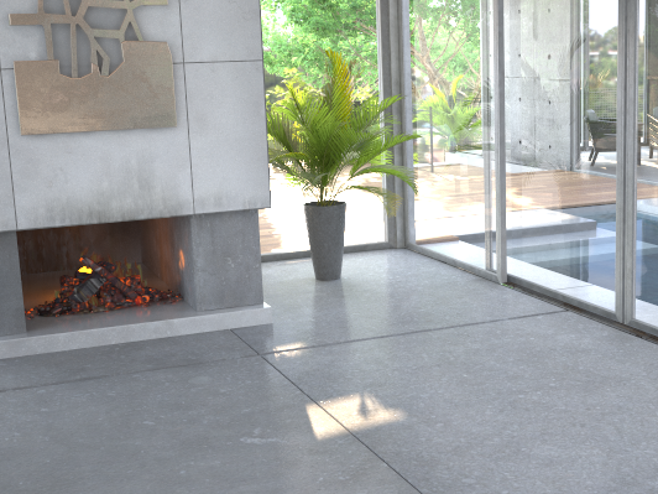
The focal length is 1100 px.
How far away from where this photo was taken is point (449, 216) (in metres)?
8.93

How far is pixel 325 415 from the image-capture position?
5420mm

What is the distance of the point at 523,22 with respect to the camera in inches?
302

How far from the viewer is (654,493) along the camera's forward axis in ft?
14.0

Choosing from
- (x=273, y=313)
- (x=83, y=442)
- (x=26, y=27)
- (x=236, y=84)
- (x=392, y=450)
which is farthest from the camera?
(x=273, y=313)

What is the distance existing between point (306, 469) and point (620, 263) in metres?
2.97

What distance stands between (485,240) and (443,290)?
0.60 metres

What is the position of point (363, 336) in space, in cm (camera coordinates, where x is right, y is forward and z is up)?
(22, 688, -56)

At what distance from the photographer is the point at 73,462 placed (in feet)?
16.3

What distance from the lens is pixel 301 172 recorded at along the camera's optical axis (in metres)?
8.25

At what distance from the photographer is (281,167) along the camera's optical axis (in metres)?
8.70

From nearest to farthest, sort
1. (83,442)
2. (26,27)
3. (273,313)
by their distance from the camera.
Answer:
1. (83,442)
2. (26,27)
3. (273,313)

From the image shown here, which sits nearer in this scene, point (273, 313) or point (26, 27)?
point (26, 27)

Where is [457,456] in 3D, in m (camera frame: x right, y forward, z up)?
(0.56, 4.78, -0.92)

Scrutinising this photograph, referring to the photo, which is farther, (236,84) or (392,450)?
(236,84)

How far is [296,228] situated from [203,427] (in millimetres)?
4356

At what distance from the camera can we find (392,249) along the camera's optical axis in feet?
32.1

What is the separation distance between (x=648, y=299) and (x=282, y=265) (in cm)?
357

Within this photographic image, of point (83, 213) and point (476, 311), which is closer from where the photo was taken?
point (83, 213)

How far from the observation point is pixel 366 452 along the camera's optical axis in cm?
489

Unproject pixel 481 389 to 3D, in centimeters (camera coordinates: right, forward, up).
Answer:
(80, 570, -75)

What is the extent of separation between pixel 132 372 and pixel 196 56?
1984 mm

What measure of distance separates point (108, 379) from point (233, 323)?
1.20 m
